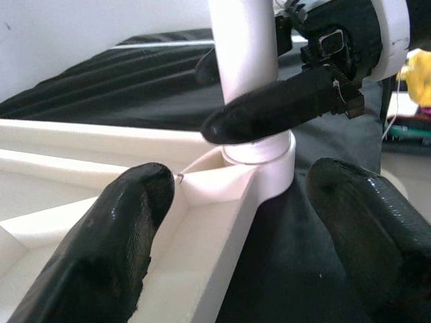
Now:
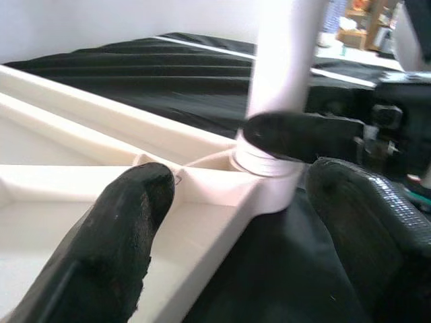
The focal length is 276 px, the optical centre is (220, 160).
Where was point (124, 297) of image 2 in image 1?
on the gripper
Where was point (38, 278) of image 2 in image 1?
on the gripper
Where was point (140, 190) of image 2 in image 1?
on the gripper
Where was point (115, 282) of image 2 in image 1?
on the gripper
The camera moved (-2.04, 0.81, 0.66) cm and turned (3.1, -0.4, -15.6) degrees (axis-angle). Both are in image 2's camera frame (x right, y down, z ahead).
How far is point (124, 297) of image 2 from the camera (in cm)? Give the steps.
Same point in image 1: it moves with the camera, so can't triangulate
Estimated depth ≈ 6.5 cm
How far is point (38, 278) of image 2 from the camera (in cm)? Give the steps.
Same point in image 1: it moves with the camera, so can't triangulate
Estimated depth ≈ 5.7 cm
